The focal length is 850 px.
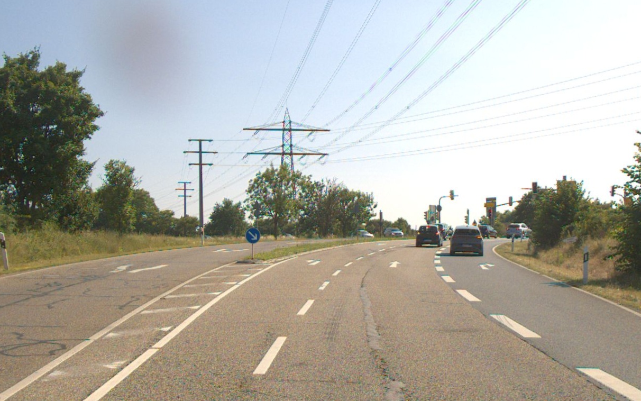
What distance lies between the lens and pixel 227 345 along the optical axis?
1078cm

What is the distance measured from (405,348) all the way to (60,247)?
1230 inches

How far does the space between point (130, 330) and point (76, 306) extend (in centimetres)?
375

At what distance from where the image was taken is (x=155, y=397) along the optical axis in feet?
24.8

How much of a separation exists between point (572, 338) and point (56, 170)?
101 feet

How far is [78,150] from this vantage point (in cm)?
3868

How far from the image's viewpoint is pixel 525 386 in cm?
825

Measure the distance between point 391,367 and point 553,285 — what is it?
1512 centimetres

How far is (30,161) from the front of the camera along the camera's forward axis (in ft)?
129

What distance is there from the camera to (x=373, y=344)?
11.0 metres

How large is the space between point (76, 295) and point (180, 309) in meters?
3.49

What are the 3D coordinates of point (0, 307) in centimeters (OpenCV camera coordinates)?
(-572, 182, 1509)

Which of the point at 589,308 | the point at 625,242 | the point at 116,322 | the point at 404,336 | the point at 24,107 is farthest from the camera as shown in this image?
the point at 24,107

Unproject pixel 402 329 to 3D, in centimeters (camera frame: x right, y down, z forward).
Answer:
(123, 185, 1281)

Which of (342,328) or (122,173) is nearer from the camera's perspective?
(342,328)

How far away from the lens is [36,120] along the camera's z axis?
41.0 m

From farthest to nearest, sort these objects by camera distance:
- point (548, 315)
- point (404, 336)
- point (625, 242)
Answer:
1. point (625, 242)
2. point (548, 315)
3. point (404, 336)

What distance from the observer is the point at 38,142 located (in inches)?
1497

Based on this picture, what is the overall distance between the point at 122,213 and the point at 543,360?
43784 mm

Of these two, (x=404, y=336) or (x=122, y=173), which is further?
(x=122, y=173)

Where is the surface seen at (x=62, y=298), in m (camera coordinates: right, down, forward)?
(-5.29, 1.90, 17.33)

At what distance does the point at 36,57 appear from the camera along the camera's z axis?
40.3 m

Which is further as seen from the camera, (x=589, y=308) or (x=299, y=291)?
(x=299, y=291)
